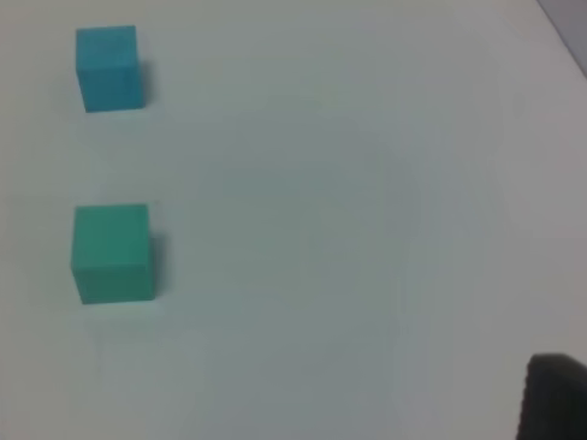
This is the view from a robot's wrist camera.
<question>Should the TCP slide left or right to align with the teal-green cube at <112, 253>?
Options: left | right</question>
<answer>left</answer>
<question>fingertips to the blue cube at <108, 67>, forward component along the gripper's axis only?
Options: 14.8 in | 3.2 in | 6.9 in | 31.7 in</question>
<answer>14.8 in</answer>
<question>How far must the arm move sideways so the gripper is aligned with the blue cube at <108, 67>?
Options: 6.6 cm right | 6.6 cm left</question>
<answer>6.6 cm left</answer>
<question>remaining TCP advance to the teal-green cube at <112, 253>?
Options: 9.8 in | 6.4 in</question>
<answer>9.8 in</answer>
